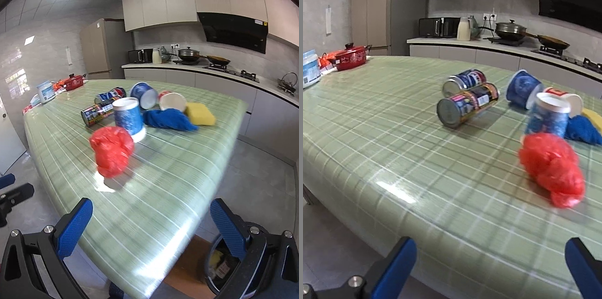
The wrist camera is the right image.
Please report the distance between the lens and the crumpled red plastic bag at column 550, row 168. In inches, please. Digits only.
8.2
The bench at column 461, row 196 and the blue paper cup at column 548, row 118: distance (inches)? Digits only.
6.2
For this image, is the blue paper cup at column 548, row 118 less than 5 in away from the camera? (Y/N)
N
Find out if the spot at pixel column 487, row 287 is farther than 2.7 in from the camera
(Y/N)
Y
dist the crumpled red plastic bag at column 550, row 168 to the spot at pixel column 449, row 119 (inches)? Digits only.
7.4
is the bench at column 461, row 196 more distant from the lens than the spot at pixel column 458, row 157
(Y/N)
N
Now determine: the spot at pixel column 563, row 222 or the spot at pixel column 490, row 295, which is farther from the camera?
spot at pixel column 563, row 222
